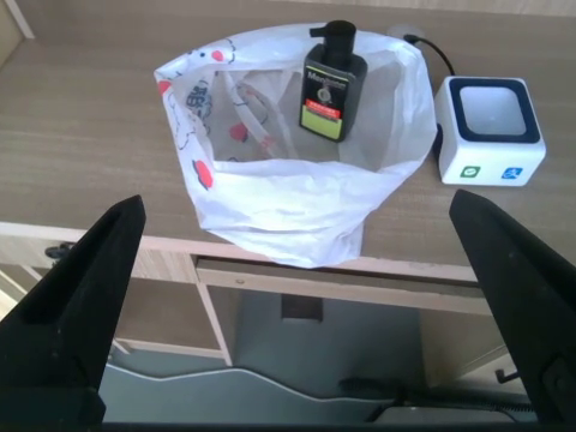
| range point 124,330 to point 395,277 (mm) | 691 |
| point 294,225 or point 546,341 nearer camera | point 546,341 |
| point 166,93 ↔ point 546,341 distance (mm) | 385 |
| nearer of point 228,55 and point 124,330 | point 228,55 |
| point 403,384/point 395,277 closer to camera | point 395,277 |
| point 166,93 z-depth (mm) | 392 |
